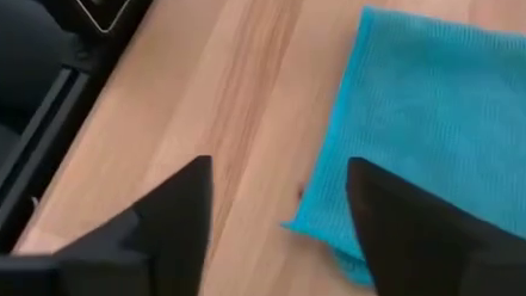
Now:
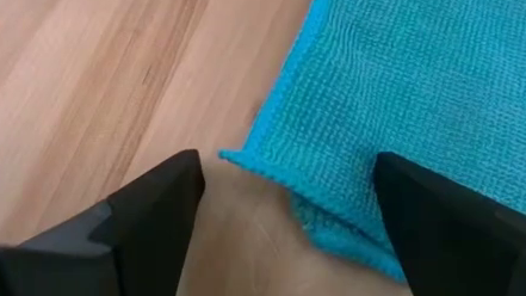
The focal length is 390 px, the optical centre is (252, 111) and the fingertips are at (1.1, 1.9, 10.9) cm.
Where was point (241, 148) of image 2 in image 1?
[292, 219]
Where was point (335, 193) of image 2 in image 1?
[356, 243]
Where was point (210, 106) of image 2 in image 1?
[267, 193]
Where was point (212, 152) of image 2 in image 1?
[271, 223]
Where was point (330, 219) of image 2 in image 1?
[357, 263]
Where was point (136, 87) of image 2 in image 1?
[221, 182]
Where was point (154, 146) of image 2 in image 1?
[234, 223]
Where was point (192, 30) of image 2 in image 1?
[252, 140]
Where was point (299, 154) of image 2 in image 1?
[331, 219]
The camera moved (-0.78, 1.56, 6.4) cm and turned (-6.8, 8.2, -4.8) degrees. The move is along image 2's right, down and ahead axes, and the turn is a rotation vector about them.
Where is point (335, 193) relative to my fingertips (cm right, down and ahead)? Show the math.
Same point in image 1: (356, 243)
Lens distortion: small
Without the rotation = (356, 243) rotated by (6.8, -8.2, 4.8) degrees = (287, 196)
Shift in x = 287 - 335 = -48 px
Pixels from centre = 287 - 252 = 35 px
Depth = (focal length * move right - pixels from centre * move ahead) / shift = (390 * (-0.78) - 35 * 6.4) / (-48) = (-304.2 - 224) / (-48) = -528.2 / (-48) = 11.0 cm
Right of the camera = (x - centre x) * depth / focal length = (335 - 252) * 11.0 / 390 = 2.3 cm
Down from the camera = (y - centre y) * depth / focal length = (193 - 111) * 11.0 / 390 = 2.3 cm
From the fingertips = (right, down, depth) - fingertips = (2.3, 2.3, 11.0) - (1.1, 1.9, 10.9) = (1.2, 0.4, 0.1) cm
If I closed now, would that point be between the fingertips? yes
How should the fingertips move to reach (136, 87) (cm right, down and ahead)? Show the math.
Same point in image 1: (221, 182)
Lens distortion: small
Without the rotation = (221, 182) rotated by (6.8, -8.2, 4.8) degrees = (161, 131)
Shift in y = 131 - 87 = 44 px
Pixels from centre = 131 - 111 = 20 px
Depth = (focal length * move down - pixels from centre * move ahead) / shift = (390 * 1.56 - 20 * 6.4) / 44 = (608.4 - 128) / 44 = 480.4 / 44 = 10.9 cm
Right of the camera = (x - centre x) * depth / focal length = (136 - 252) * 10.9 / 390 = -3.2 cm
Down from the camera = (y - centre y) * depth / focal length = (87 - 111) * 10.9 / 390 = -0.7 cm
From the fingertips = (right, down, depth) - fingertips = (-3.2, -0.7, 10.9) - (1.1, 1.9, 10.9) = (-4.3, -2.6, 0.0) cm
If I closed now, would that point be between the fingertips? no
